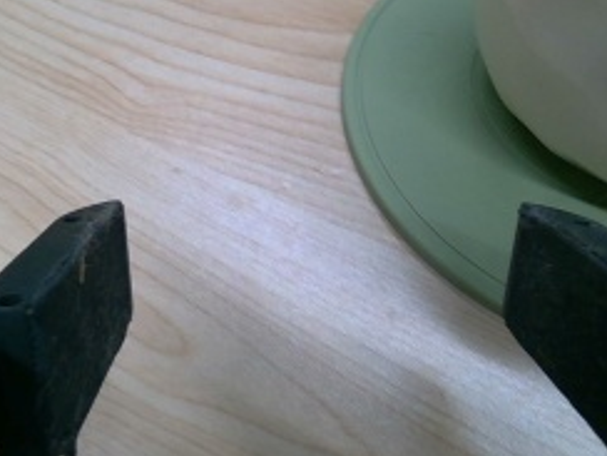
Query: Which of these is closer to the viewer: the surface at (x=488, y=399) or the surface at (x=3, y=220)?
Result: In the depth comparison of the surface at (x=488, y=399) and the surface at (x=3, y=220), the closer one is the surface at (x=488, y=399).
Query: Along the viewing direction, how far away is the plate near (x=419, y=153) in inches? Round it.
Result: The camera is separated from the plate near (x=419, y=153) by 6 in.
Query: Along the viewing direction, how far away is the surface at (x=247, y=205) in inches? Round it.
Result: The surface at (x=247, y=205) has a depth from the camera of 6 in.
